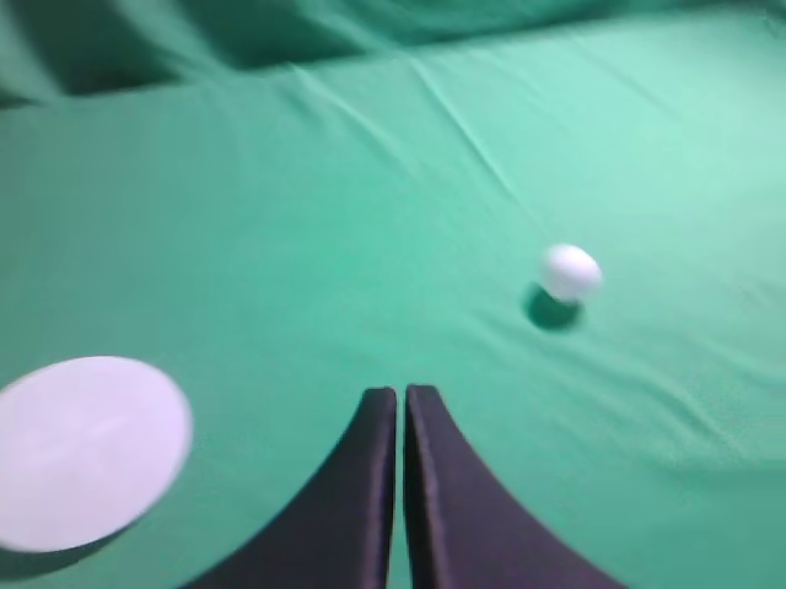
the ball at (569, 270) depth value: 41.3 cm
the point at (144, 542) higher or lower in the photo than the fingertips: lower
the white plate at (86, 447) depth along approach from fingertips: 18.5 cm
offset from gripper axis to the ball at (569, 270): 11.6 cm to the right / 7.4 cm down
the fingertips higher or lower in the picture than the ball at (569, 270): lower
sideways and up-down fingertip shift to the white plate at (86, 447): 17.7 cm to the left / 14.4 cm down
